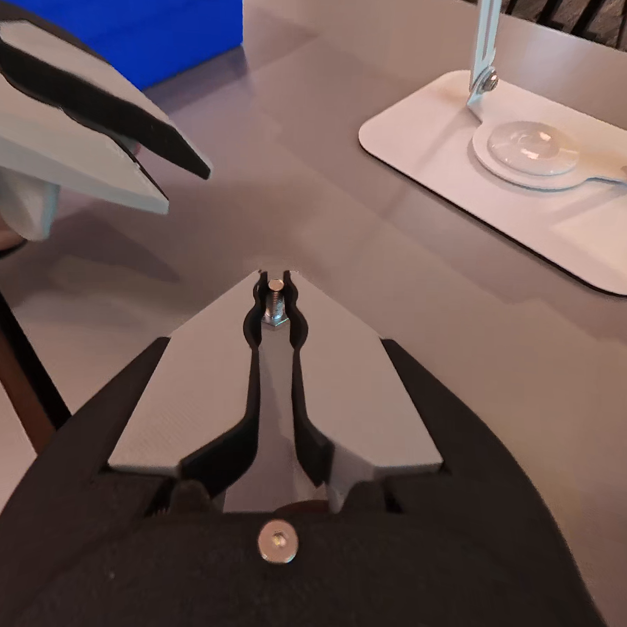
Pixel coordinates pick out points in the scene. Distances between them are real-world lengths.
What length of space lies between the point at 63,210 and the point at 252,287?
0.680ft

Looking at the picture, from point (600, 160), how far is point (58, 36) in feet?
1.15

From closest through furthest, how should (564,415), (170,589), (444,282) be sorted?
(170,589) < (564,415) < (444,282)

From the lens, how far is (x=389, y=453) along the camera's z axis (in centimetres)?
6.9

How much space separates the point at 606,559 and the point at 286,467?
134 millimetres

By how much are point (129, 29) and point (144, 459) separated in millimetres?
356

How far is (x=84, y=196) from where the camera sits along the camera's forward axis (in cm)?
23.6

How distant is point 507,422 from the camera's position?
0.590 ft

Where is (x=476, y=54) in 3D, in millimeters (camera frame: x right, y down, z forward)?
(119, -192, 265)

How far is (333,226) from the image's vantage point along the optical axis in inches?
9.36

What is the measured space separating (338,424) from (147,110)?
0.14m

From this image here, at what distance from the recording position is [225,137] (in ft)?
0.92

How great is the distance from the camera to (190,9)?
0.29m

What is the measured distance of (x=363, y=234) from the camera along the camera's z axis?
23.5cm

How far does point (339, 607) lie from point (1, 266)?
26.9 centimetres

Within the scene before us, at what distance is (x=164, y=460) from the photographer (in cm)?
6.2

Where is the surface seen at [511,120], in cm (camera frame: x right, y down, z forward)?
(16.1, -15.9, 29.9)

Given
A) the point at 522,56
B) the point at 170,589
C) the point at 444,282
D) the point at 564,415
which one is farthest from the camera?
the point at 522,56

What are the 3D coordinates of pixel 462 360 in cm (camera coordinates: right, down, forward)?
(7.8, 2.6, 19.4)

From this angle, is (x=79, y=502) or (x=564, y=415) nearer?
(x=79, y=502)

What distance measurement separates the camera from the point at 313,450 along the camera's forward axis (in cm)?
7.3

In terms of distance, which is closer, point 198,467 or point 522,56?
point 198,467

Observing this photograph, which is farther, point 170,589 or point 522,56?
point 522,56
